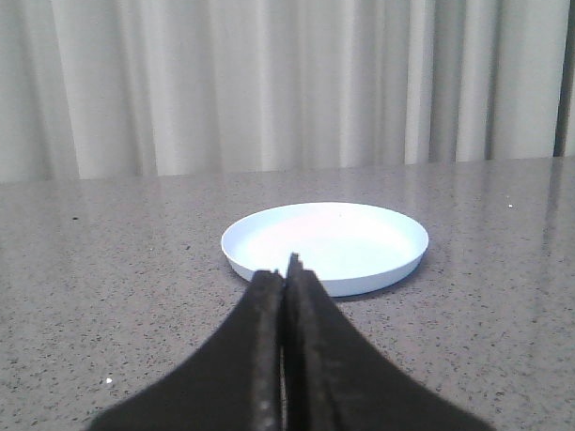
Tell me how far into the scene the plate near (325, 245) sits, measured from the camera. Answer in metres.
0.449 meters

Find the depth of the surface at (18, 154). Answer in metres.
0.758 meters

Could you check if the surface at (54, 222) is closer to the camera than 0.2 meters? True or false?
False

